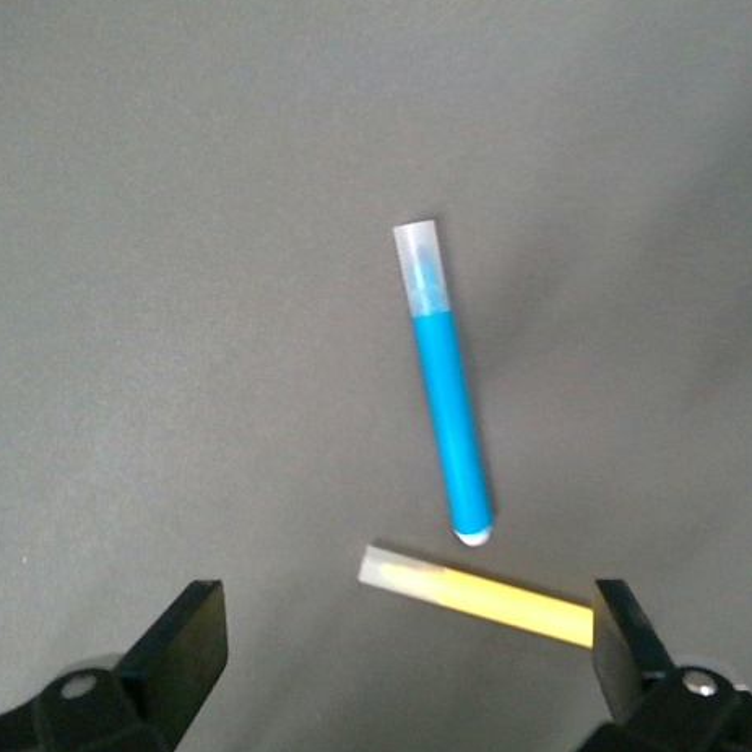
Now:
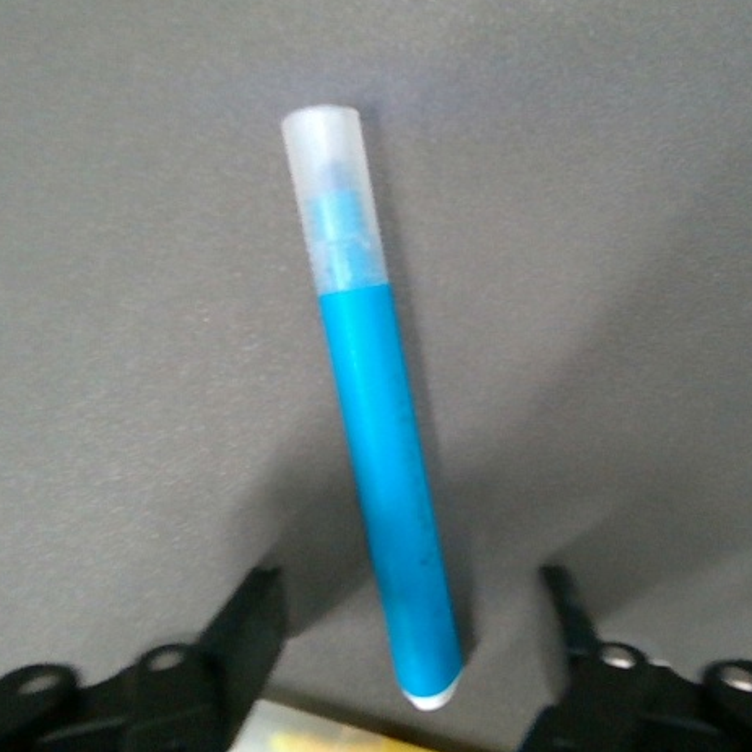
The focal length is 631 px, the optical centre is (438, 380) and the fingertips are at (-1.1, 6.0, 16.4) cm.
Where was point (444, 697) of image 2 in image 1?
[482, 537]
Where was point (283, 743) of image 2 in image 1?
[389, 571]
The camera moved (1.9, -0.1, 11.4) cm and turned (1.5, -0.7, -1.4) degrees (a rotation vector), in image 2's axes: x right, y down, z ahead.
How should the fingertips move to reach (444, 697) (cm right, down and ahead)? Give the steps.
Same point in image 1: (482, 537)
Lens distortion: small
Without the rotation = (482, 537) rotated by (-1.5, 0.7, 1.4) degrees = (486, 556)
Shift in y = 556 − 697 = -141 px
Pixels from centre = 556 − 380 = 176 px
Depth = (focal length × move down − pixels from centre × move ahead) / shift = (631 × (-0.1) − 176 × 11.4) / (-141) = (-63.1 − 2006.4) / (-141) = -2069.5 / (-141) = 14.7 cm
Right of the camera = (x − centre x) × depth / focal length = (444 − 438) × 14.7 / 631 = 0.1 cm
Down from the camera = (y − centre y) × depth / focal length = (697 − 380) × 14.7 / 631 = 7.4 cm
Offset = (right, down, depth) − fingertips = (0.1, 7.4, 14.7) − (-1.1, 6.0, 16.4) = (1.2, 1.4, -1.7) cm
Between the fingers? maybe
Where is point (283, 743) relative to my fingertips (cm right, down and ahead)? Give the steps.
Same point in image 1: (389, 571)
Lens distortion: small
Without the rotation = (389, 571) rotated by (-1.5, 0.7, 1.4) degrees = (391, 588)
Shift in y = 588 − 743 = -155 px
Pixels from centre = 588 − 380 = 208 px
Depth = (focal length × move down − pixels from centre × move ahead) / shift = (631 × (-0.1) − 208 × 11.4) / (-155) = (-63.1 − 2371.2) / (-155) = -2434.3 / (-155) = 15.7 cm
Right of the camera = (x − centre x) × depth / focal length = (283 − 438) × 15.7 / 631 = -3.9 cm
Down from the camera = (y − centre y) × depth / focal length = (743 − 380) × 15.7 / 631 = 9.0 cm
Offset = (right, down, depth) − fingertips = (-3.9, 9.0, 15.7) − (-1.1, 6.0, 16.4) = (-2.8, 3.0, -0.7) cm
Between the fingers? no
